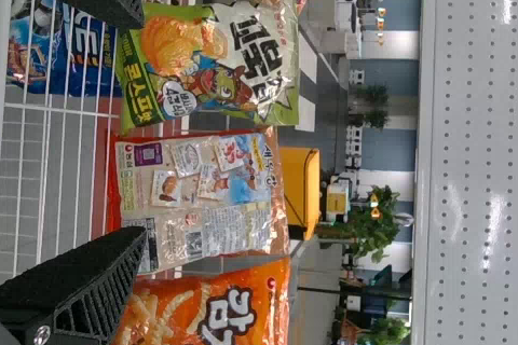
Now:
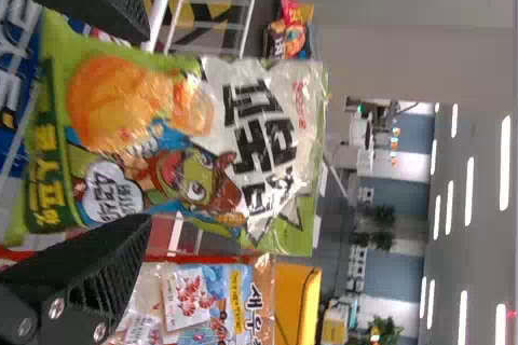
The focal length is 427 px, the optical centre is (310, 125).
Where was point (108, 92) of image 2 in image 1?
[164, 39]
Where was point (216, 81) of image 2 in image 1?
[225, 21]
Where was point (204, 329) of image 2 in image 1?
[241, 169]
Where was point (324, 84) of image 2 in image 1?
[294, 11]
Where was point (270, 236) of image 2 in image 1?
[272, 115]
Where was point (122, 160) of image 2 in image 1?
[180, 79]
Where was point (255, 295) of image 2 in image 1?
[267, 150]
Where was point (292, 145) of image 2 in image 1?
[279, 56]
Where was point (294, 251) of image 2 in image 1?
[288, 123]
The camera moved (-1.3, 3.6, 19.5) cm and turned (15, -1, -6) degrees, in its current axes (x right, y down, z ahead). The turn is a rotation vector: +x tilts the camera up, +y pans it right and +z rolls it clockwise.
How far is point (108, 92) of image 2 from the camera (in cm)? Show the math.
Same point in image 1: (164, 39)
Lens distortion: small
Corrected for the turn = (164, 39) rotated by (-15, 1, 6) degrees = (179, 138)
Parallax in x = 179 - 108 = 71 px
Pixels from centre = 179 - 310 = -131 px
Depth = (focal length * move right - pixels from centre * move ahead) / parallax = (427 * (-1.3) - (-131) * 19.5) / 71 = (-555.1 - (-2554.5)) / 71 = 1999.4 / 71 = 28.2 cm
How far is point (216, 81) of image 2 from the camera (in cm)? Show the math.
Same point in image 1: (225, 21)
Lens distortion: small
Corrected for the turn = (225, 21) rotated by (-15, 1, 6) degrees = (240, 127)
Parallax in y = 127 - 81 = 46 px
Pixels from centre = 127 - 125 = 2 px
Depth = (focal length * move down - pixels from centre * move ahead) / parallax = (427 * 3.6 - 2 * 19.5) / 46 = (1537.2 - 39) / 46 = 1498.2 / 46 = 32.6 cm
